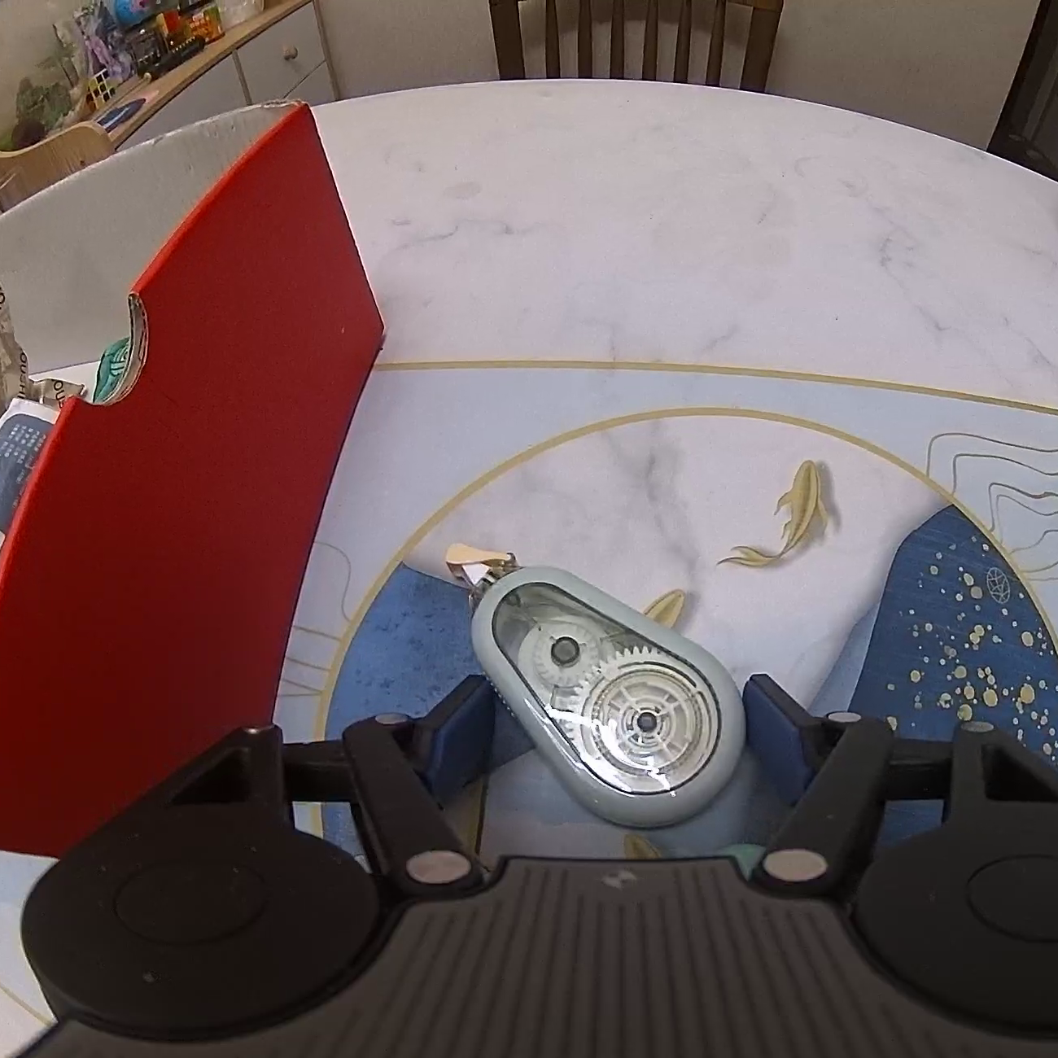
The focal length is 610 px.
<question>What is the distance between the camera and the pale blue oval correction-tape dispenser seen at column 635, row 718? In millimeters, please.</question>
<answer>149</answer>
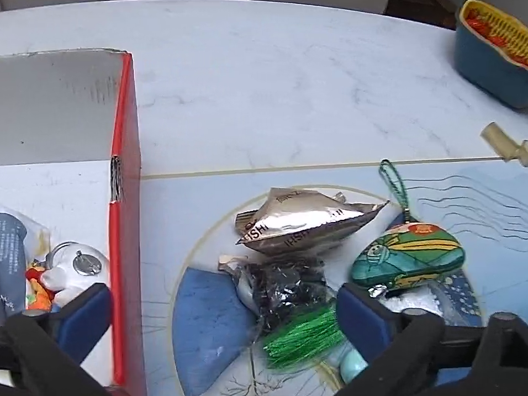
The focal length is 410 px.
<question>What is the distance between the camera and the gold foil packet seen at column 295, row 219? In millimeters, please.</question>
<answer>258</answer>
